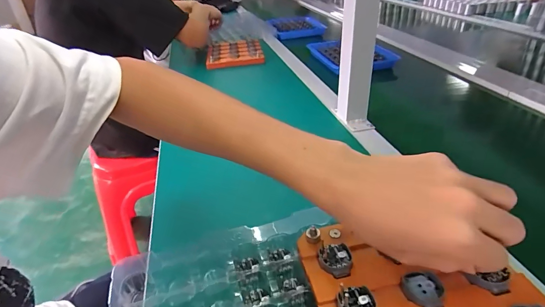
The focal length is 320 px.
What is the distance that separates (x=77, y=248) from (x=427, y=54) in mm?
1489

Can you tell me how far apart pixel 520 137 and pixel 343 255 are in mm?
1057

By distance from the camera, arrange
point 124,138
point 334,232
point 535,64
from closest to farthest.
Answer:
1. point 334,232
2. point 124,138
3. point 535,64

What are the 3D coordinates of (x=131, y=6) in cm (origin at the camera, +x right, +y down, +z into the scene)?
(-33.3, -34.6, 74.1)

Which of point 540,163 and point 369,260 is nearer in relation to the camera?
point 369,260

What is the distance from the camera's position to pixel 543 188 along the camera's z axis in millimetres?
1049

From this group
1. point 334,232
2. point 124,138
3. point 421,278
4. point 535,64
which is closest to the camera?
point 421,278

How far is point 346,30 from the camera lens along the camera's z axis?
1.509 metres

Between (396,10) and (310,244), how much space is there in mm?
1733

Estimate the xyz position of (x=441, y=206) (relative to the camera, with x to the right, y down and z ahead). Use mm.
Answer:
(99, 31, 190)

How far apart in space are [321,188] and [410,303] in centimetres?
10.5

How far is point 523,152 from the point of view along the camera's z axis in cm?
104.2

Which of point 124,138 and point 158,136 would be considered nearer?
point 158,136

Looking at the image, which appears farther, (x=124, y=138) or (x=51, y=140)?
(x=124, y=138)

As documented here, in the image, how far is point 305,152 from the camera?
0.230 metres

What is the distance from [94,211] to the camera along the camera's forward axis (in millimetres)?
1436

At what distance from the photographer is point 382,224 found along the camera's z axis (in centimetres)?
20.4

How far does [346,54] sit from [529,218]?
98.9 centimetres

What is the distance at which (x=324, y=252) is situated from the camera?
0.264 m

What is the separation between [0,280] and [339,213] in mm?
254

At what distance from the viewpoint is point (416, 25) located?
1680 mm

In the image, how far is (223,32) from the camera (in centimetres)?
111.9

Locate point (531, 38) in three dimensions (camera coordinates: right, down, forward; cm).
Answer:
(79.7, -35.4, 99.5)
